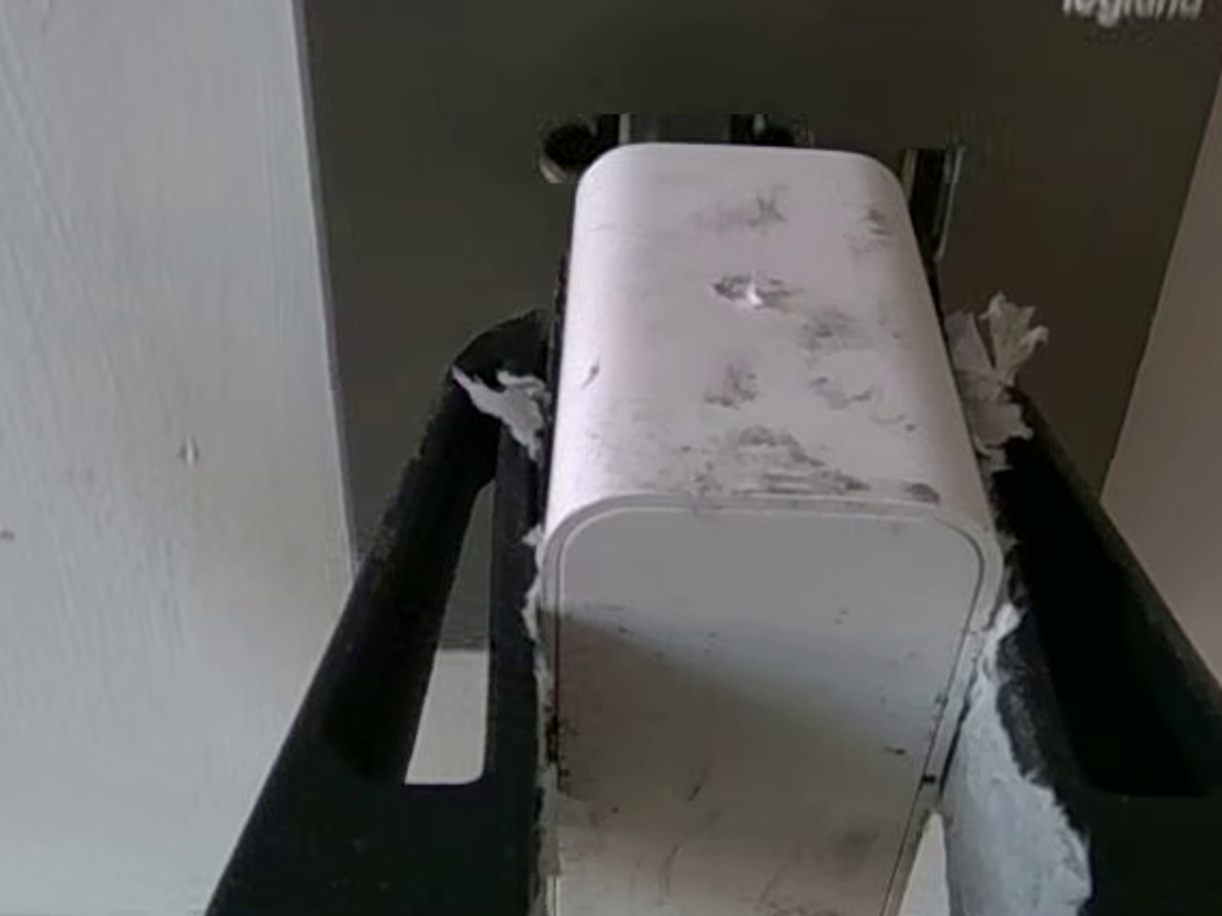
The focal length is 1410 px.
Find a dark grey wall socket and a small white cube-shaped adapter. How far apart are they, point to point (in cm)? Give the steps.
Dark grey wall socket: at (990, 37), depth: about 12.9 cm
Small white cube-shaped adapter: at (768, 587), depth: about 8.8 cm
Difference across the image: about 5.2 cm
Depth difference = 12.9 - 8.8 = 4.1 cm
Distance = sqrt(difference across the image^2 + depth difference^2) = sqrt(5.2^2 + 4.1^2) = 6.6 cm
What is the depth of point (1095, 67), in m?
0.13
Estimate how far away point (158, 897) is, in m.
0.20
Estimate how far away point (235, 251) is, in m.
0.15
